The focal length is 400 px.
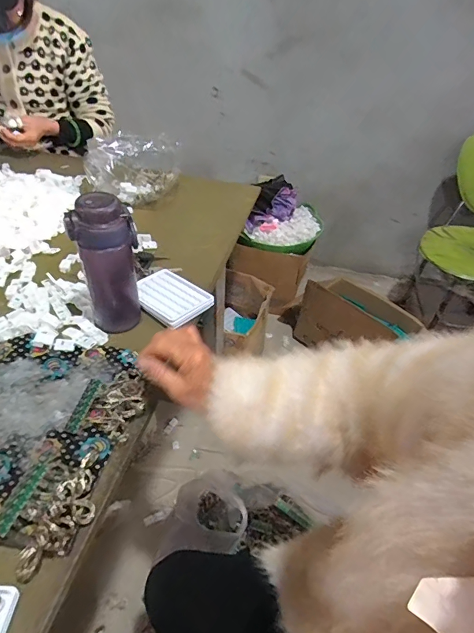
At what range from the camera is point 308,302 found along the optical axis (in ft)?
4.812

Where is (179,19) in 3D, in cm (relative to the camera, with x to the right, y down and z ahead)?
(-22.6, -116.6, 156.2)

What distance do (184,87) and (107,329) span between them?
153.4cm

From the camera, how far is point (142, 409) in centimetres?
49.7

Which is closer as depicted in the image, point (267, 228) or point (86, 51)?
point (86, 51)

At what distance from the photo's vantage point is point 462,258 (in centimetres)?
129.7

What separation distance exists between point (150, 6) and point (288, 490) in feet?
5.964

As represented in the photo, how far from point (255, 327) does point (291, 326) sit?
1.355 feet

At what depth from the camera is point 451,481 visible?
0.672 feet

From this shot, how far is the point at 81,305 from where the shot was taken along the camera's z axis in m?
0.654

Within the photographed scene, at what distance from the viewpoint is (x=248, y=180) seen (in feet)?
6.060

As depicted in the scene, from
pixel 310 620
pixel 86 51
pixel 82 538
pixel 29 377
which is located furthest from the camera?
pixel 86 51

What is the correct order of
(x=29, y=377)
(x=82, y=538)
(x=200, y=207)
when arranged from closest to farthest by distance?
(x=82, y=538) < (x=29, y=377) < (x=200, y=207)

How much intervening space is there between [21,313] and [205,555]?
481 millimetres

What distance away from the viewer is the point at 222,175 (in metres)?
1.909

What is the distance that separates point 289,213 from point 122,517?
3.958 ft

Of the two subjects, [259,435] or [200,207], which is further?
[200,207]

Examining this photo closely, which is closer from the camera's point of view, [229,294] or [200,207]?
[200,207]

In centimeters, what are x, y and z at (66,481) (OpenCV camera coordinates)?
(-18.4, 17.8, 42.8)

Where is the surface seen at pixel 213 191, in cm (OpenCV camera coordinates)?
(-5.9, -31.5, 100.1)

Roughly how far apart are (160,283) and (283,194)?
1.056 metres

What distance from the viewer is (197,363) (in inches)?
17.75

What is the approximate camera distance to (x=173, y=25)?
1.587 metres
